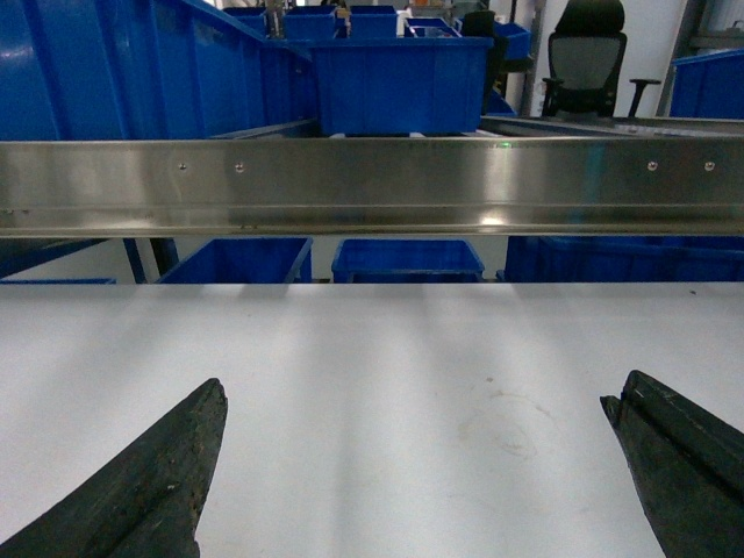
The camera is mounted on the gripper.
Projected onto the approach axis, the distance from the fingertips to the steel shelf rail comes to 39.1 cm.
